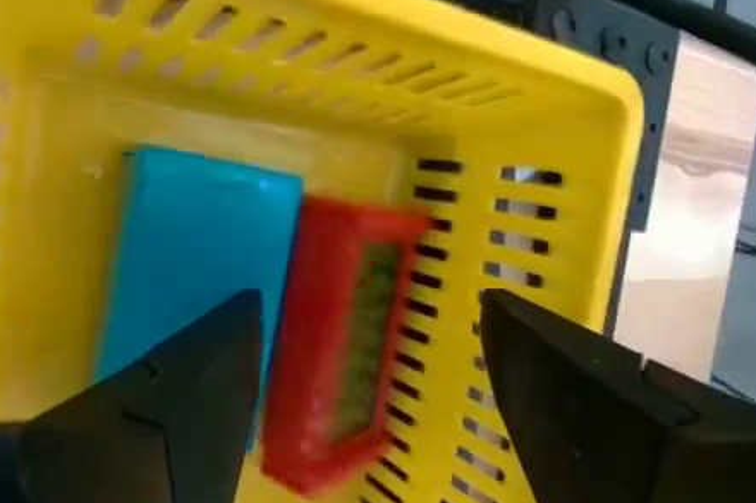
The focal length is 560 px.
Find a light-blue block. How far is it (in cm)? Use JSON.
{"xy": [208, 222], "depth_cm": 10.8}
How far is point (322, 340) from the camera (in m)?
0.118
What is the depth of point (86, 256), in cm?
11.3
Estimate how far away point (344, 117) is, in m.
0.127
